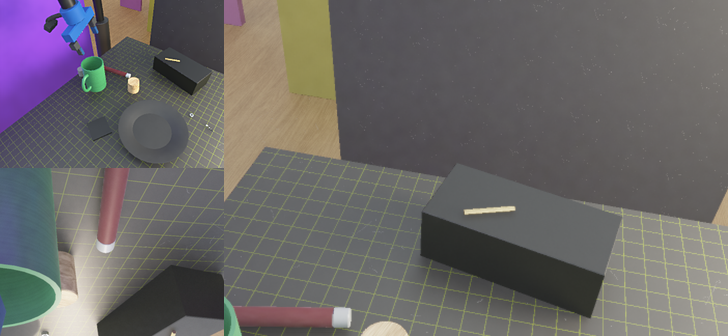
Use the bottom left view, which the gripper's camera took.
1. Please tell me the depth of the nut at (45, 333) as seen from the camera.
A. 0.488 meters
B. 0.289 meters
A.
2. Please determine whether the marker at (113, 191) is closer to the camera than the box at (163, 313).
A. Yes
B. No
A.
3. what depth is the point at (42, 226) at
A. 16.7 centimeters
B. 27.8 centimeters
A.
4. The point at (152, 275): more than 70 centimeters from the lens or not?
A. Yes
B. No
B.
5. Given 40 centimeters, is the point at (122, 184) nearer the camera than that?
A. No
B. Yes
B.
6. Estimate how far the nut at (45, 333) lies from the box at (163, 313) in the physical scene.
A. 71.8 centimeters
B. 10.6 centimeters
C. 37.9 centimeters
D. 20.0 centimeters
D.
